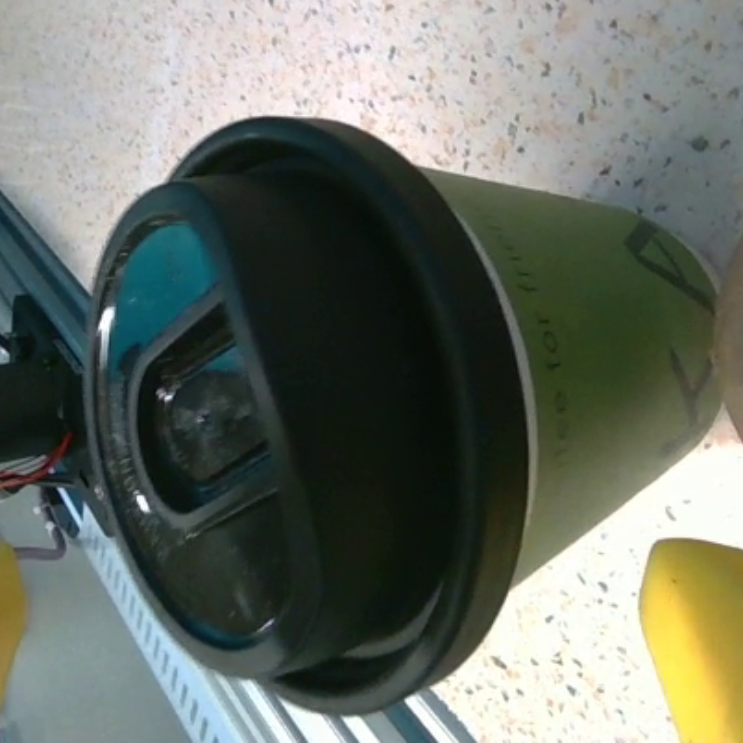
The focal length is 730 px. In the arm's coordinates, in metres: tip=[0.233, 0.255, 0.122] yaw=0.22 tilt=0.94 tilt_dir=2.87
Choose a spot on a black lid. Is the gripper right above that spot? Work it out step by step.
Black lid: pixel (305, 411)
Spot straight below the gripper: (329, 575)
Offset right in the image ≈ 0.009 m (measured parallel to the ground, though from here the point appears left of the landing spot)
Offset up in the image ≈ 0.024 m
Image right, in the arm's axes = (cos(yaw), sin(yaw)) = (cos(0.22), sin(0.22)) = (0.976, 0.218)
Image up, in the arm's axes = (-sin(yaw), cos(yaw)) = (-0.218, 0.976)
Move = offset right * image right + offset up * image up = 0.009 * (0.976, 0.218) + 0.024 * (-0.218, 0.976) = (0.004, 0.025) m
Goal = tip + move = (0.233, 0.255) + (0.004, 0.025) = (0.237, 0.280) m
Length of the move = sqrt(0.004^2 + 0.025^2) = 0.025 m
Lined up (within 0.02 m)? 0.025 >= 0.02, so no
